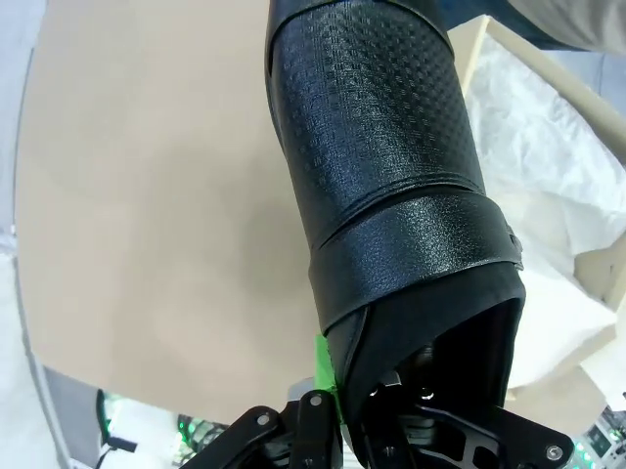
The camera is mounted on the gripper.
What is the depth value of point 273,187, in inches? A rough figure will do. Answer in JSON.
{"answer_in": 15}
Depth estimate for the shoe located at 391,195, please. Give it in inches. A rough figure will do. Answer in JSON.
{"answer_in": 4}
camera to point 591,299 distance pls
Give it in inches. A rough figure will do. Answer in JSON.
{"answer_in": 13}
